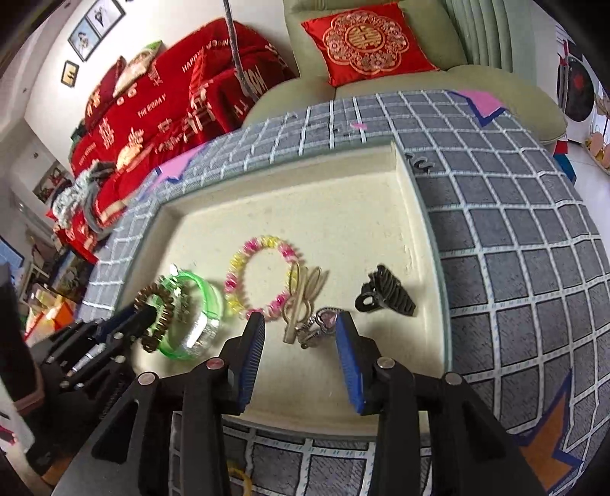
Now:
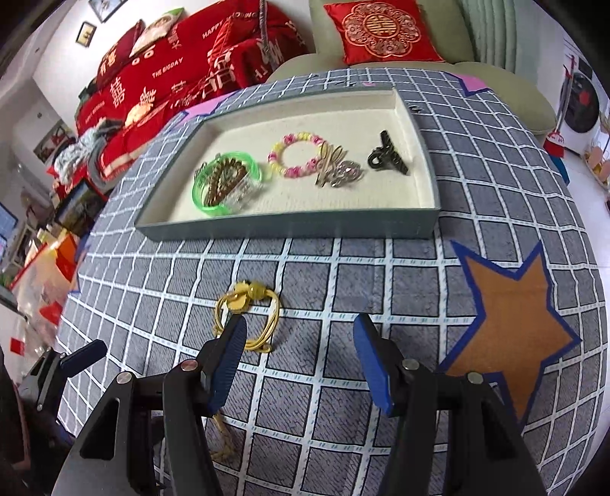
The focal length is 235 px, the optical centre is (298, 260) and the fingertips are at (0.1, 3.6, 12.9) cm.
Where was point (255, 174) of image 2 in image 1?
[213, 308]
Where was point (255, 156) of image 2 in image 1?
[214, 270]
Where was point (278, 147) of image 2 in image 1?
[239, 262]
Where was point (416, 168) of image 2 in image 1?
[426, 297]
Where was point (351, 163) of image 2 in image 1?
[331, 310]
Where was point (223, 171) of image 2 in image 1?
[177, 298]
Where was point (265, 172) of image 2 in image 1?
[226, 303]
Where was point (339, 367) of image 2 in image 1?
out of view
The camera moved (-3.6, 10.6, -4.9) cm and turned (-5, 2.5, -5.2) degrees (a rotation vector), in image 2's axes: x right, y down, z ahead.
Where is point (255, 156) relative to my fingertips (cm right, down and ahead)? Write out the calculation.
Same point in image 1: (214, 270)
Lens distortion: too large to triangulate
Depth ≈ 25.4 cm
Right of the camera ≈ -5.1 cm
Down from the camera ≈ -12.2 cm
Offset = (right, down, depth) − fingertips = (-5.1, -12.2, 25.4) − (0.1, 3.6, 12.9) = (-5.2, -15.8, 12.5) cm
Between the fingers? no
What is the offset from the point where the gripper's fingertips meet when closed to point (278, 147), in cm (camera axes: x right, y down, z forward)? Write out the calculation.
Same point in image 1: (239, 262)
Lens distortion: too large to triangulate
Depth ≈ 24.0 cm
Right of the camera ≈ -2.2 cm
Down from the camera ≈ -12.6 cm
Offset = (right, down, depth) − fingertips = (-2.2, -12.6, 24.0) − (0.1, 3.6, 12.9) = (-2.3, -16.2, 11.1) cm
Between the fingers? no
